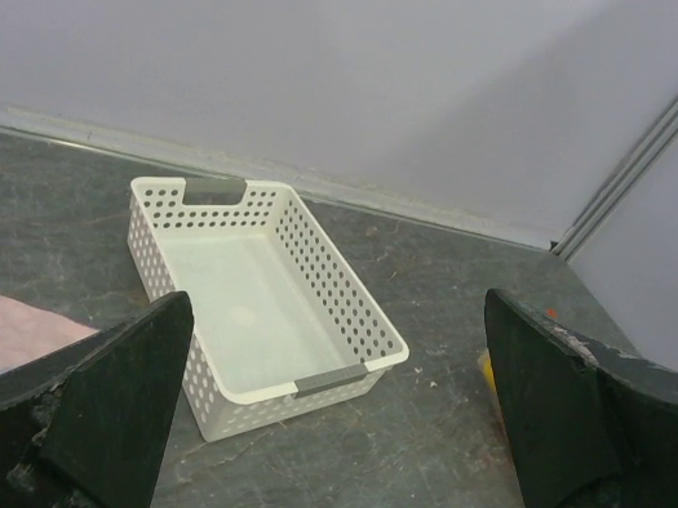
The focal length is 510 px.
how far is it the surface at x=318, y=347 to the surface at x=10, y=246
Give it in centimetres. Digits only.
34.1
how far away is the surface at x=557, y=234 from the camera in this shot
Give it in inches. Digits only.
43.5
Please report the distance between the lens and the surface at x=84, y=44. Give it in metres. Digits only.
0.641
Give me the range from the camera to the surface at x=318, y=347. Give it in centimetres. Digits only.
58.4
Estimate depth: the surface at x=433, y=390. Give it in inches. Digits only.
24.0
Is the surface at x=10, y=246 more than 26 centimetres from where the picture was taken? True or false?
True
